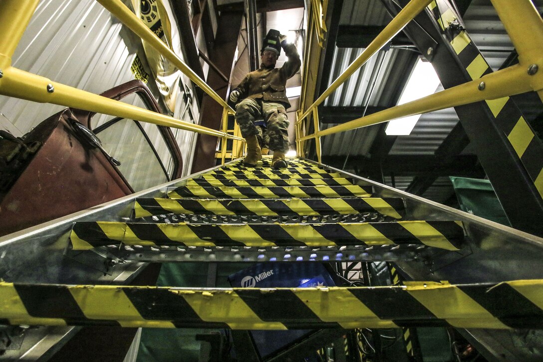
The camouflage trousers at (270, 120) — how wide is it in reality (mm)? 476mm or so.
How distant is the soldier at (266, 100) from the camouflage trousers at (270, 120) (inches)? Straight line: 11.3in.
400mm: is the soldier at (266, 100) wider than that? yes
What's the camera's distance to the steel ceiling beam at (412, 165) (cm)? Somewhere near 492.7cm.
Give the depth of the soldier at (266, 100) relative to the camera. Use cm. 299.7cm from the camera.
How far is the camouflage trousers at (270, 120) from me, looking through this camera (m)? That's 2.845m.
